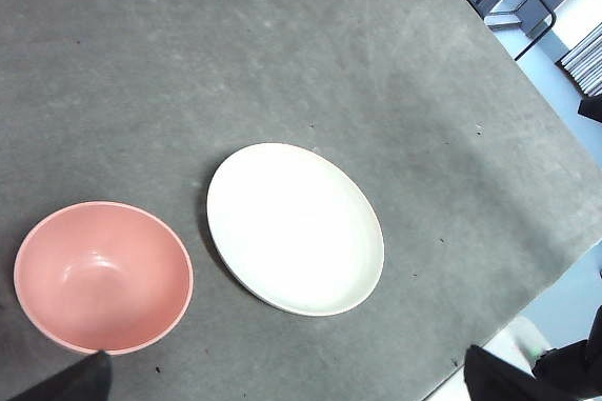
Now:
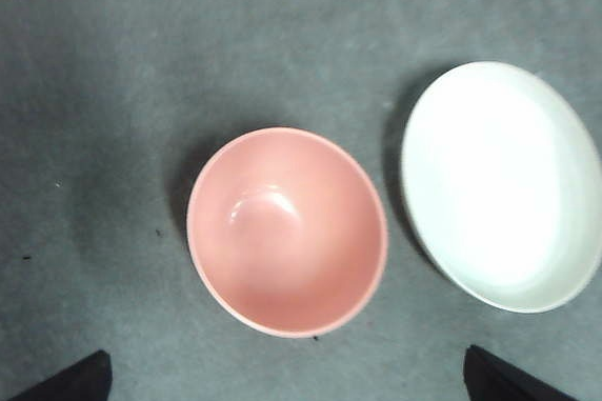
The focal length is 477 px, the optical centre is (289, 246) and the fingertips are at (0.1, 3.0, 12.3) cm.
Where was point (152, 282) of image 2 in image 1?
out of view
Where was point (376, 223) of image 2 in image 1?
[185, 264]
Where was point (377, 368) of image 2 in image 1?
[218, 386]
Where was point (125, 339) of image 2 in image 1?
out of view
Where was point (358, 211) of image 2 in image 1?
[170, 258]
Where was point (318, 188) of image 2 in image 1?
[136, 247]
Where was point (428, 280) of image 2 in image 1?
[253, 308]
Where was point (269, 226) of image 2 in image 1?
[98, 283]
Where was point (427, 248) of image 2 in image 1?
[245, 284]
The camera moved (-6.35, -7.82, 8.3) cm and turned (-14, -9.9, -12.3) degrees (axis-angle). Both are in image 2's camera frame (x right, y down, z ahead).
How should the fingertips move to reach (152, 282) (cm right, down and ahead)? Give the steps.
Same point in image 1: out of view, so can't triangulate
Estimated depth ≈ 29.8 cm
Right of the camera = (x - centre x) · depth / focal length = (152 - 289) · 29.8 / 477 = -8.6 cm
Down from the camera = (y - centre y) · depth / focal length = (282 - 246) · 29.8 / 477 = 2.2 cm
From the fingertips = (right, down, depth) - fingertips = (-8.6, 2.2, 29.8) - (0.1, 3.0, 12.3) = (-8.7, -0.8, 17.5) cm
If I closed now, would that point be between the fingertips? no
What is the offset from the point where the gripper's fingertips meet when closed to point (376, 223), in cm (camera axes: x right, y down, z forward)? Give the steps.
Same point in image 1: (185, 264)
Lens distortion: small
Without the rotation = (185, 264) rotated by (14, 9.9, 12.3) degrees = (278, 133)
Disparity in x = 278 - 376 = -98 px
Pixels from centre = 278 - 289 = -11 px
Depth = (focal length · move right - pixels from centre · move ahead) / disparity = (477 · (-6.35) - (-11) · 8.3) / (-98) = (-3028.95 - (-91.3)) / (-98) = -2937.65 / (-98) = 30.0 cm
Right of the camera = (x - centre x) · depth / focal length = (376 - 289) · 30.0 / 477 = 5.5 cm
Down from the camera = (y - centre y) · depth / focal length = (223 - 246) · 30.0 / 477 = -1.4 cm
From the fingertips = (right, down, depth) - fingertips = (5.5, -1.4, 30.0) - (0.1, 3.0, 12.3) = (5.4, -4.4, 17.7) cm
If I closed now, would that point be between the fingertips? no
